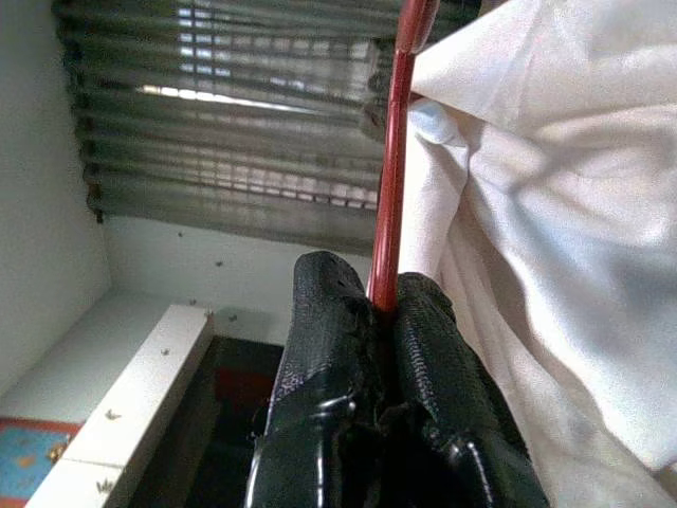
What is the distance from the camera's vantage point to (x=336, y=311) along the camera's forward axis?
0.226ft

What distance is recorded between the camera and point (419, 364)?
0.209 feet

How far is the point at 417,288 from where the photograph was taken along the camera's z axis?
8.2cm

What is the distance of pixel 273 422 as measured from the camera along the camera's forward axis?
0.060 meters

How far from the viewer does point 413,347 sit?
0.067 meters

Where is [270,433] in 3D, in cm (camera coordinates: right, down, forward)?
(-1.0, 2.6, 6.0)

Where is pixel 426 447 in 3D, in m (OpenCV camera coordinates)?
(0.012, 0.027, 0.058)

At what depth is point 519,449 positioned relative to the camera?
0.059m

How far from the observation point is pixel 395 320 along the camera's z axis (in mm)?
76

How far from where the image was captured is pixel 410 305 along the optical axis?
0.076m

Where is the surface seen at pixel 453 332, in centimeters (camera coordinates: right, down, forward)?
(1.9, 1.4, 7.1)

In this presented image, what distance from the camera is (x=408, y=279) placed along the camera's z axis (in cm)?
8.6
